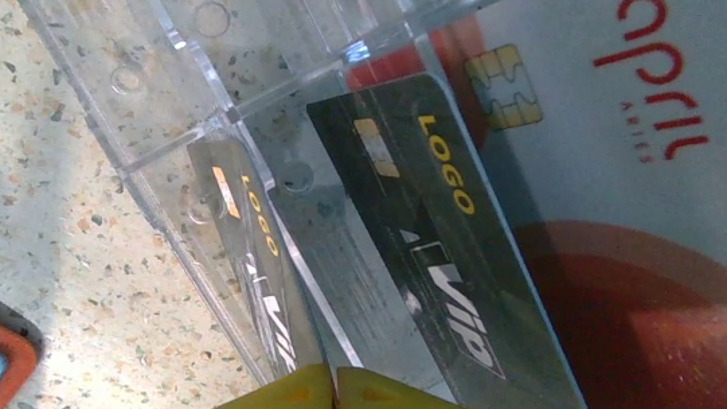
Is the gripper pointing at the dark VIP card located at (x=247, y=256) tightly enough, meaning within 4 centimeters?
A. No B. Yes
B.
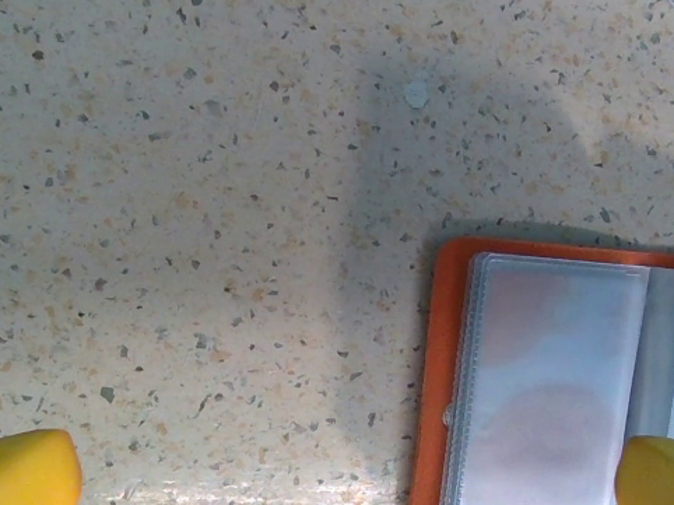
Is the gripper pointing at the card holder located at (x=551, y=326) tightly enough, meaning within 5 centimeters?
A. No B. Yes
A.
